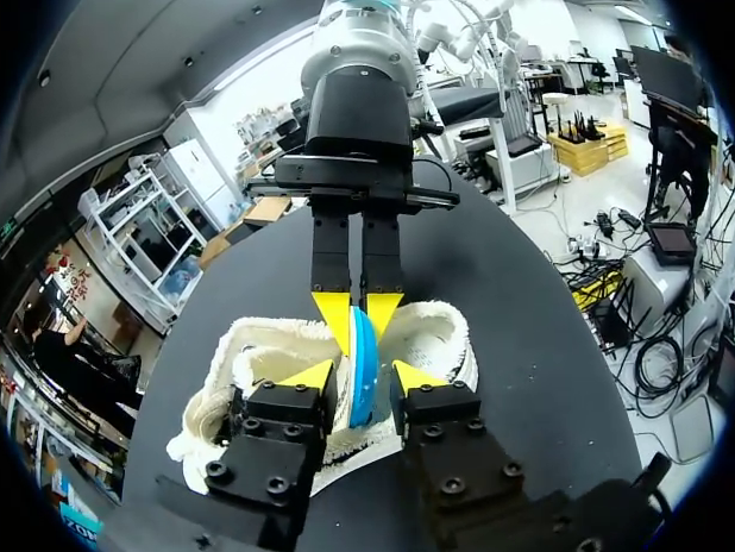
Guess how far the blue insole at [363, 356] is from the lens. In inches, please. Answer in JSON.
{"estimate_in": 4}
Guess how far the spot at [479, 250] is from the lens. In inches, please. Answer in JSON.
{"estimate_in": 9}
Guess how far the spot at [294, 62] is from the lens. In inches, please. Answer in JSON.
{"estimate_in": 121}
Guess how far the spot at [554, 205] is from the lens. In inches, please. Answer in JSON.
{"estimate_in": 47}
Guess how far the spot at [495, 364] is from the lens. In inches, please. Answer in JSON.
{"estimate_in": 6}
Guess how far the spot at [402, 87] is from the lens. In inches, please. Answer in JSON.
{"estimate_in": 5}
